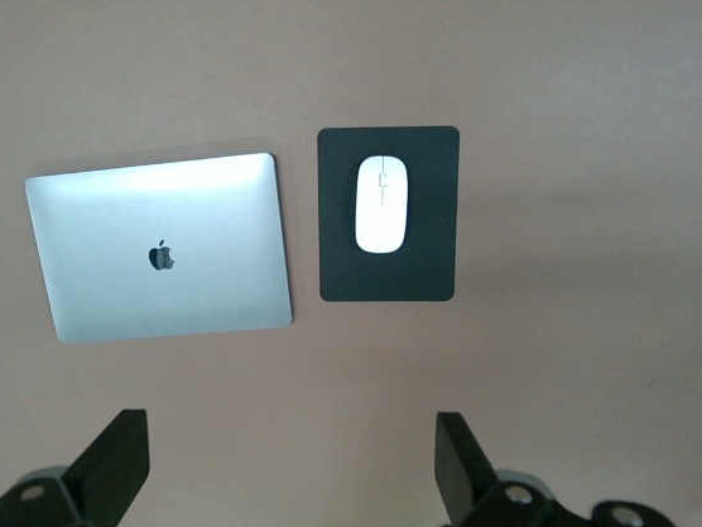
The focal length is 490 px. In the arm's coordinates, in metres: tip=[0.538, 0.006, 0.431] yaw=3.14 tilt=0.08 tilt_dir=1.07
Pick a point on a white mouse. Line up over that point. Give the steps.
White mouse: at (381, 209)
Spot straight below the gripper: (327, 246)
Offset right in the picture ≈ 0.063 m
Offset up in the picture ≈ 0.045 m
Picture right, in the arm's axes = (cos(yaw), sin(yaw)) = (cos(3.14), sin(3.14)) = (-1.000, 0.002)
Picture up, in the arm's axes = (-sin(yaw), cos(yaw)) = (-0.002, -1.000)
Move = offset right × picture right + offset up × picture up = 0.063 × (-1.000, 0.002) + 0.045 × (-0.002, -1.000) = (-0.063, -0.045) m
Goal = tip + move = (0.538, 0.006) + (-0.063, -0.045) = (0.475, -0.039) m
Distance to move = √((-0.063)² + (-0.045)²) = 0.077 m
Lined up before the move (within 0.02 m)? 0.077 ≥ 0.02, so no
